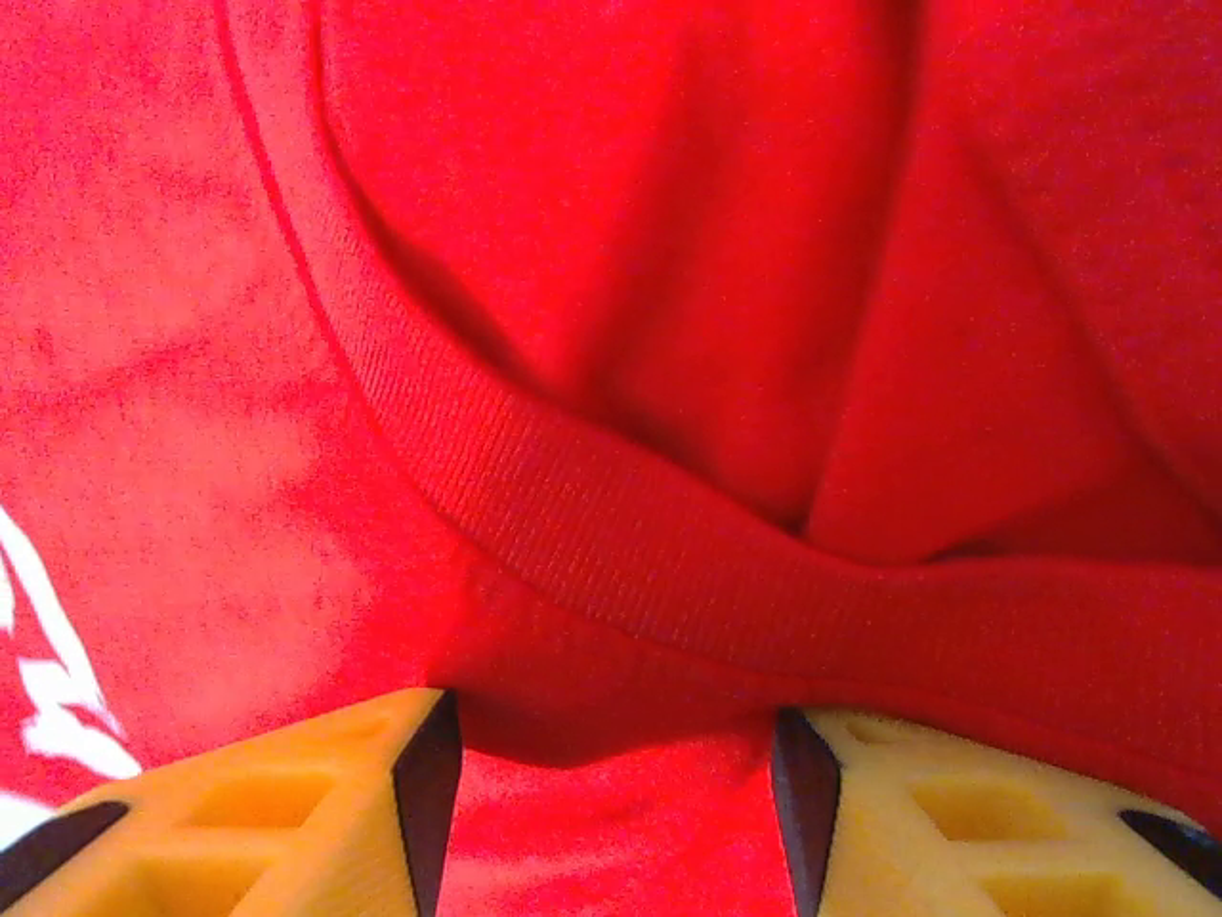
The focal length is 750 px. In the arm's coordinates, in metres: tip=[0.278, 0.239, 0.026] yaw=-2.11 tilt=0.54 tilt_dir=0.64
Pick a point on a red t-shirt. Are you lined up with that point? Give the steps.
Red t-shirt: at (634, 373)
Going straight down, the gripper lands at: (620, 724)
Offset right in the picture ≈ 0.003 m
Offset up in the picture ≈ 0.045 m
Picture right, in the arm's axes = (cos(yaw), sin(yaw)) = (cos(-2.11), sin(-2.11)) = (-0.513, -0.858)
Picture up, in the arm's axes = (-sin(yaw), cos(yaw)) = (0.858, -0.513)
Move = offset right × picture right + offset up × picture up = 0.003 × (-0.513, -0.858) + 0.045 × (0.858, -0.513) = (0.037, -0.026) m
Goal = tip + move = (0.278, 0.239) + (0.037, -0.026) = (0.315, 0.213) m
Distance to move = √(0.037² + (-0.026)²) = 0.045 m
Lined up (within 0.02 m)? 0.045 ≥ 0.02, so no
